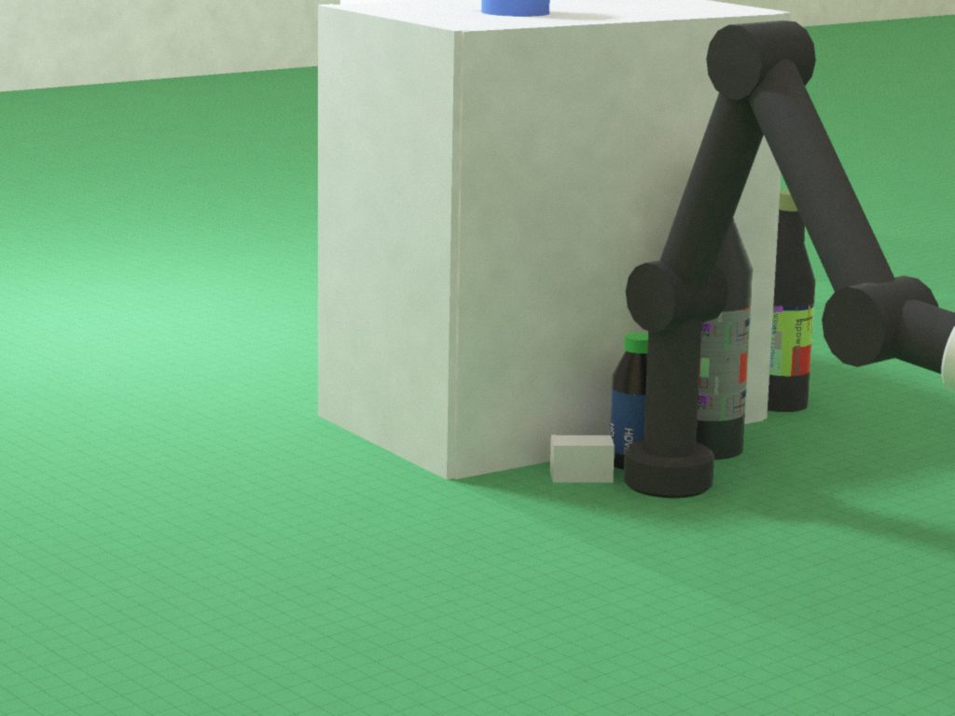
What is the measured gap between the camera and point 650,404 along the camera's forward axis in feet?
6.524

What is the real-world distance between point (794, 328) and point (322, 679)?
0.851m

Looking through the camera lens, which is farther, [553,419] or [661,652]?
[553,419]

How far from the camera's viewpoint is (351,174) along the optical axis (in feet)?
6.890

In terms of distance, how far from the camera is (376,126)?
2049mm

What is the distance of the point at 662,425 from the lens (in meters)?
1.984

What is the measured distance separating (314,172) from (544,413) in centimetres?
161.2

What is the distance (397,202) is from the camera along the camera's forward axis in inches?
80.08

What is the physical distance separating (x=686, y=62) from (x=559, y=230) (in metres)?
0.211

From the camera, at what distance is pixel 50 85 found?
4.511 meters

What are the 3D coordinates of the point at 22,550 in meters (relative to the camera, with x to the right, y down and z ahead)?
(-0.387, 0.164, 1.818)

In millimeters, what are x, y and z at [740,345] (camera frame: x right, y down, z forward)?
(256, -12, 2081)

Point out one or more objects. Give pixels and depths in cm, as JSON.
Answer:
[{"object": "block", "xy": [582, 459], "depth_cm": 202.0}]

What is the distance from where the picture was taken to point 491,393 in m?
2.028

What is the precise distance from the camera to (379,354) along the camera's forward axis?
82.68 inches

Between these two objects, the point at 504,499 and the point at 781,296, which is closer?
the point at 504,499

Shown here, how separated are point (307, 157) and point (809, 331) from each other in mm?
1653

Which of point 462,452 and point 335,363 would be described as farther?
point 335,363
